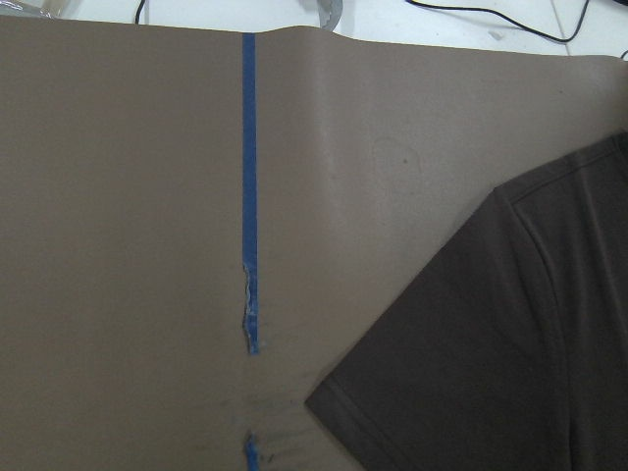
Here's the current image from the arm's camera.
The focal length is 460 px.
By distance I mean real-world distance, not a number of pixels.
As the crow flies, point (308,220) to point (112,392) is 0.147m.
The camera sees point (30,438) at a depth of 0.227m.
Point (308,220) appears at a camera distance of 0.291m.
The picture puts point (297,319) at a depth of 0.267m.
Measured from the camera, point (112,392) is 0.240m away.
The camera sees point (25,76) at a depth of 0.304m.
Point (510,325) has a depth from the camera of 0.284m.
